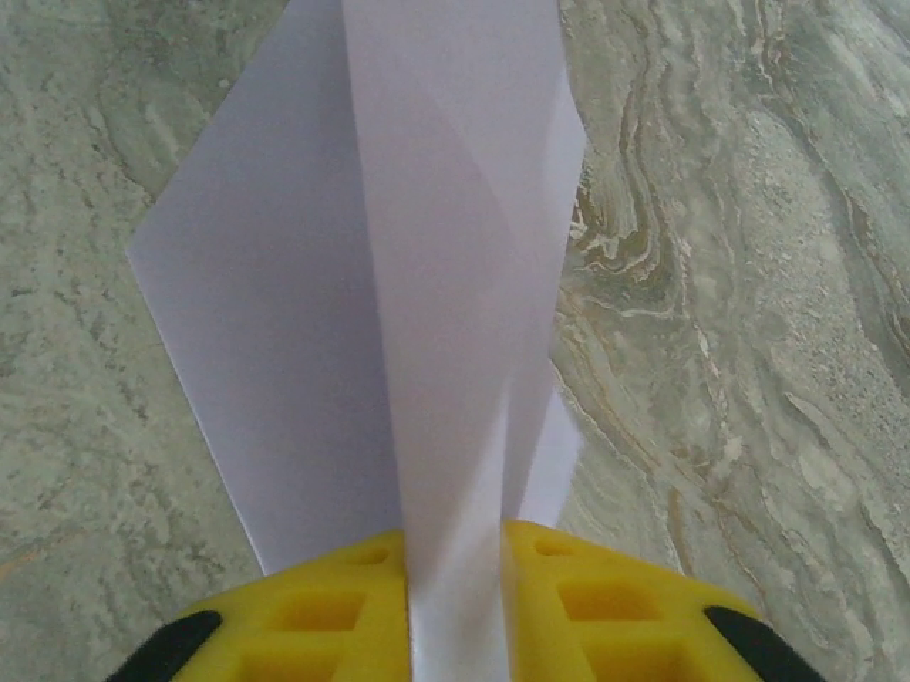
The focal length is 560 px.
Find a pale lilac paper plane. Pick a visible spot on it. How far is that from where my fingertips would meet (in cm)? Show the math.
Where the fingertips would meet: pixel (463, 551), depth ~ 9.3 cm
Pale lilac paper plane: pixel (346, 262), depth ~ 12.8 cm
Ahead = object depth - fingertip depth = 12.8 - 9.3 = 3.5 cm
Right of the fingertips ~ -2.7 cm
Down from the fingertips ~ -5.4 cm
Total distance = sqrt(ahead**2 + right**2 + down**2) = sqrt(3.5**2 + (-2.7)**2 + (-5.4)**2) = 7.0 cm
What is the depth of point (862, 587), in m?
0.16
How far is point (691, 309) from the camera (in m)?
0.17
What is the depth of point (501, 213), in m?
0.14
